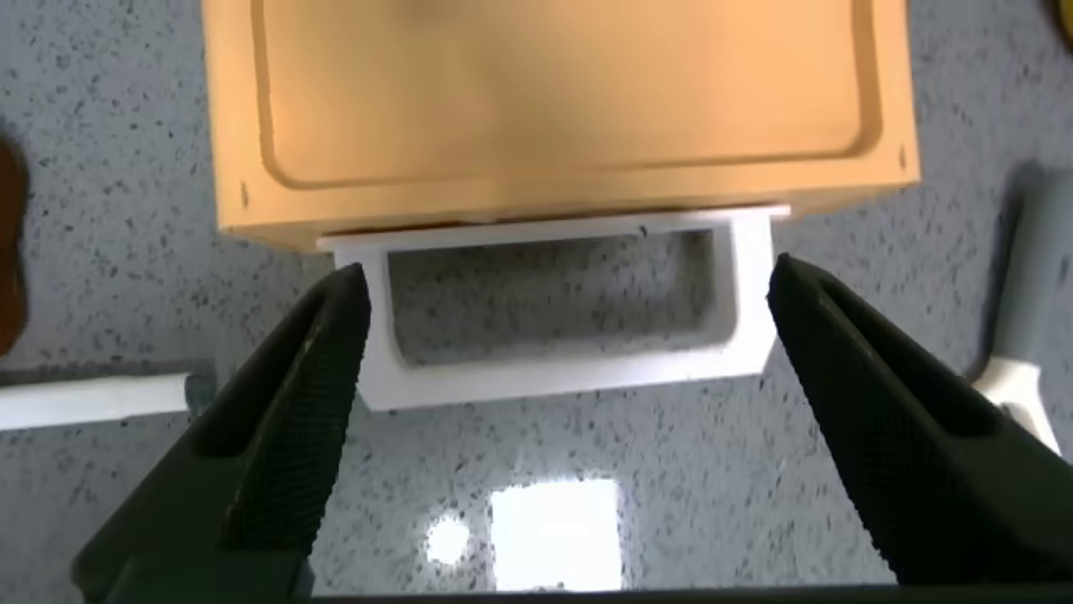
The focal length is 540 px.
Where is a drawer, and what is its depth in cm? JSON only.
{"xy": [562, 101], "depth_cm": 14.7}
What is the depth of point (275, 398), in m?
0.081
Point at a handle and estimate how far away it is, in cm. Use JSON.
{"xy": [562, 363], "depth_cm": 17.9}
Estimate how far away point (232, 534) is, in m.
0.064
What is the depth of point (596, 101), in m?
0.148
